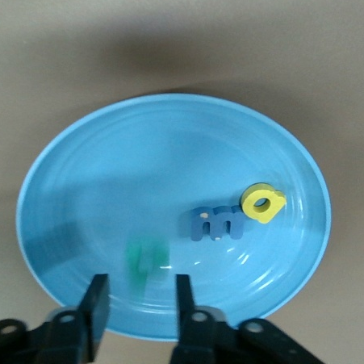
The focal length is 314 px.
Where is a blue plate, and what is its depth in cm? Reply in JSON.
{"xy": [103, 179], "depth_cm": 20.0}
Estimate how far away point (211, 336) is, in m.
0.106
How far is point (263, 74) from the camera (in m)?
0.175
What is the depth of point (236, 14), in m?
0.161
